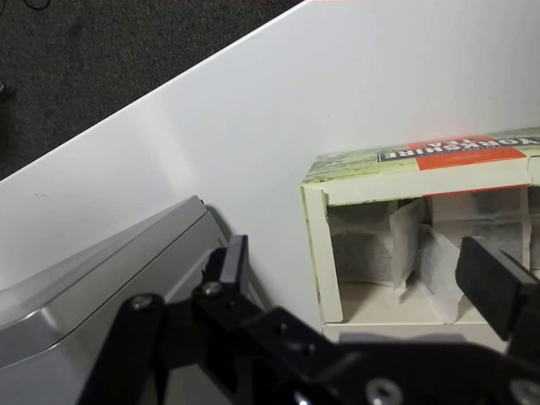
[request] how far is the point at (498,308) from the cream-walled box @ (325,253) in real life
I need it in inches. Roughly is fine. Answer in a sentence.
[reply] I'd say 8 inches.
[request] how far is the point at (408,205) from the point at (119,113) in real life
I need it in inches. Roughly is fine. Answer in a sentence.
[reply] I'd say 13 inches.
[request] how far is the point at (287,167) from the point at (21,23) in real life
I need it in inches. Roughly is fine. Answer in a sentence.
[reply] I'd say 56 inches.
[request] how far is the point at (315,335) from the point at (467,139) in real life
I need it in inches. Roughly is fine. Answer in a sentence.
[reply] I'd say 13 inches.
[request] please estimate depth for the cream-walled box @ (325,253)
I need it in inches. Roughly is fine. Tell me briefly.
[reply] Depth: 13 inches.
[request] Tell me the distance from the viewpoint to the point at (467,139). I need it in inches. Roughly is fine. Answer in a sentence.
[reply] The camera is 14 inches from the point at (467,139).
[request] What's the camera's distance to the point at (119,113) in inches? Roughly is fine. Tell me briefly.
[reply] Close to 18 inches.
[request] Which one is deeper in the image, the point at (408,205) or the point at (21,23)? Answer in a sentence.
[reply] My answer is the point at (21,23).
